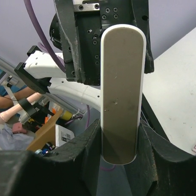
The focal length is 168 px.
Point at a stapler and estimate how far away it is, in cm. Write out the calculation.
Location: (122, 85)
Opposite edges: (123, 24), (123, 164)
Apparent size = 164 - 24 = 140 px
Real size ≈ 10.1 cm
Depth = focal length × real size / apparent size = 168 × 10.1 / 140 = 12.1 cm
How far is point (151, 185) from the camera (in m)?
0.078
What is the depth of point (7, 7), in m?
0.574
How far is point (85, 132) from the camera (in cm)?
10.8
